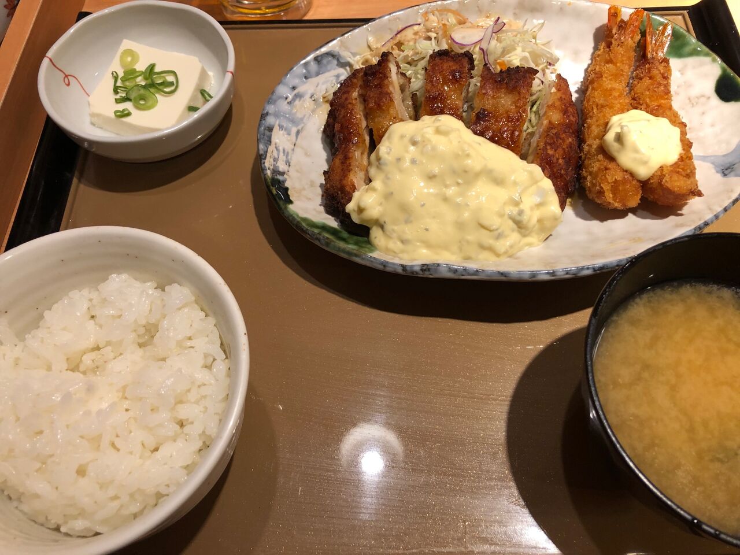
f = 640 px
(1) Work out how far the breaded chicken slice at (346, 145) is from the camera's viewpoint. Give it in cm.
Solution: It's about 33.1 centimetres away.
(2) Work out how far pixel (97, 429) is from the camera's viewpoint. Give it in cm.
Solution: It's about 23.5 centimetres away.
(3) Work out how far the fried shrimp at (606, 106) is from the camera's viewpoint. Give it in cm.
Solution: It's about 34.6 centimetres away.
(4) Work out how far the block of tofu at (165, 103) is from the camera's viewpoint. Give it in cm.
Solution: It's about 36.6 centimetres away.
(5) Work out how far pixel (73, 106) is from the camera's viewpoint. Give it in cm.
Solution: It's about 37.4 centimetres away.
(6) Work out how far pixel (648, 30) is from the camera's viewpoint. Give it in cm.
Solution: It's about 36.2 centimetres away.
